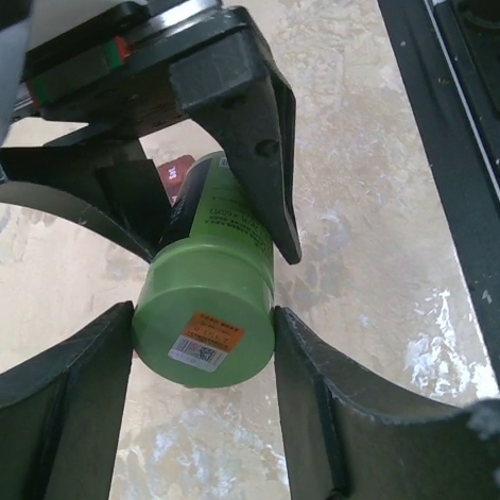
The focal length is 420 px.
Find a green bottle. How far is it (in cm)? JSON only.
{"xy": [218, 229], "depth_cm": 15.1}
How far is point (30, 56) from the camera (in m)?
0.10
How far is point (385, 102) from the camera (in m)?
0.34
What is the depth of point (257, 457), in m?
0.29
